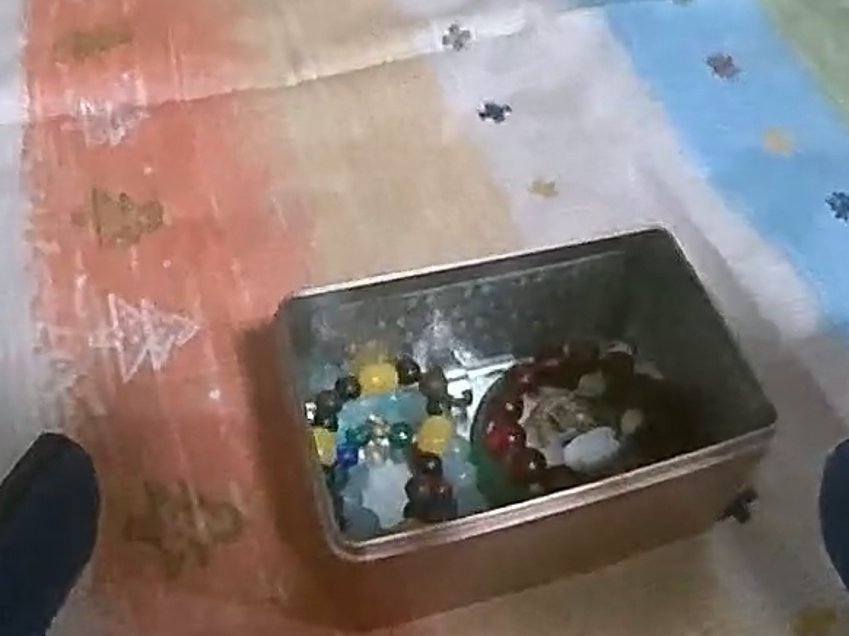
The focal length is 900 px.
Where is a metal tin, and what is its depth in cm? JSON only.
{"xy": [632, 291], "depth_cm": 32.8}
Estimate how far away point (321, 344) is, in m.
0.299
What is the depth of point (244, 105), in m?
0.436
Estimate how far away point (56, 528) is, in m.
0.098
